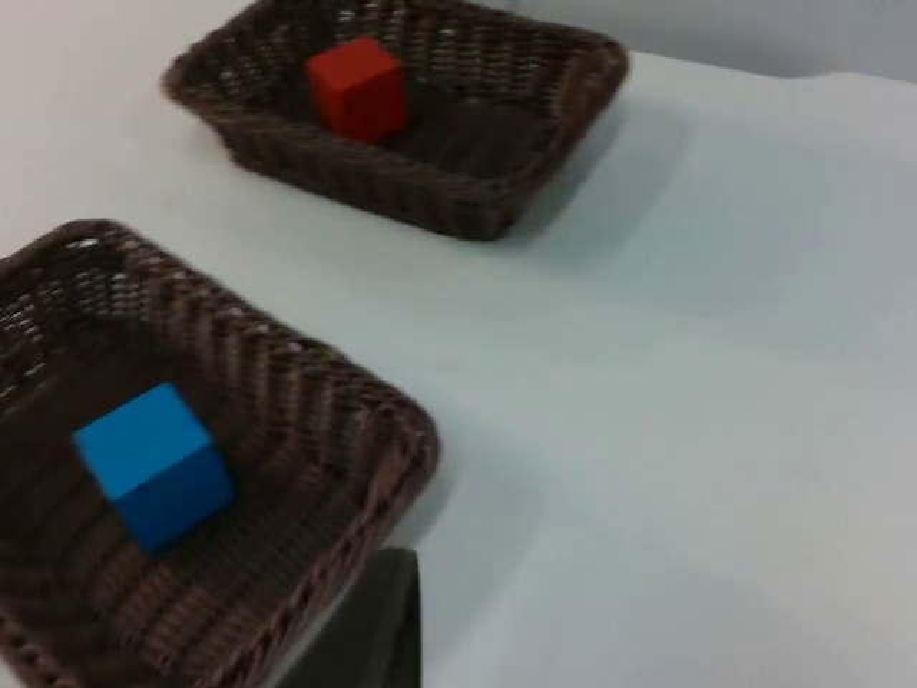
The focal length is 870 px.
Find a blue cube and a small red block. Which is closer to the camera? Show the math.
Blue cube: pixel (151, 455), depth ≈ 41.1 cm
Small red block: pixel (354, 79), depth ≈ 60.1 cm
Comparison: 41.1 < 60.1
Closer to the camera: blue cube
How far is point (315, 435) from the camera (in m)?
0.46
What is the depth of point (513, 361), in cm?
51.8
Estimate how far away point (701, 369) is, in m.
0.51
